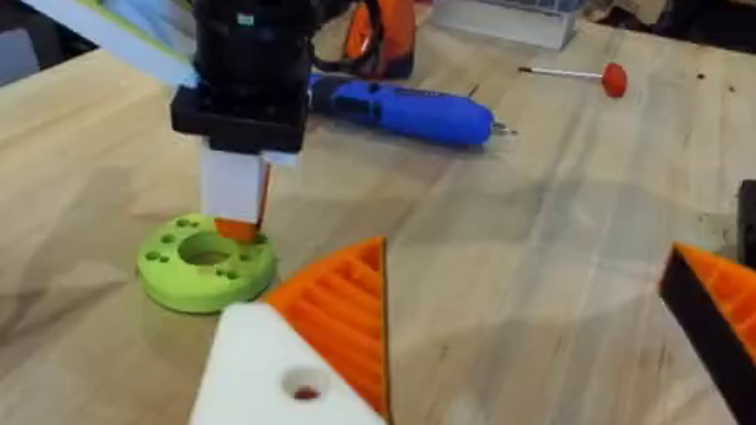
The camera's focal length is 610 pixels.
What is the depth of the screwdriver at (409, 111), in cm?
56.9
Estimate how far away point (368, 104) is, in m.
0.57
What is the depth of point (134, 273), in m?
0.41
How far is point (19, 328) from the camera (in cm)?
36.8
